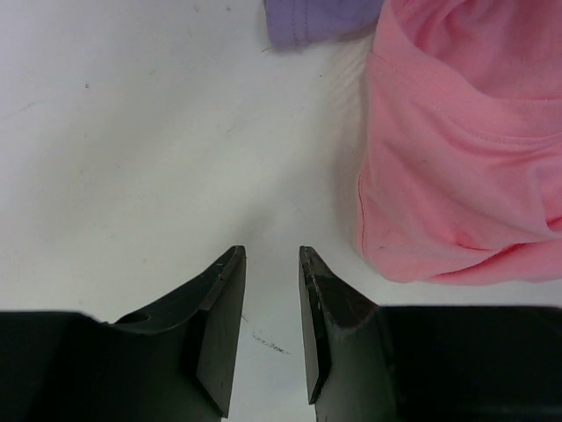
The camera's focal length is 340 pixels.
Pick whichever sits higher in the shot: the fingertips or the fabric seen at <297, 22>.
the fabric seen at <297, 22>

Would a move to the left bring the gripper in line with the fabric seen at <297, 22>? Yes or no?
no

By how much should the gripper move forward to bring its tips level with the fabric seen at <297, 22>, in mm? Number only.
97

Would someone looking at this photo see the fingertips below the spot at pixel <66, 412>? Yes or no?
no

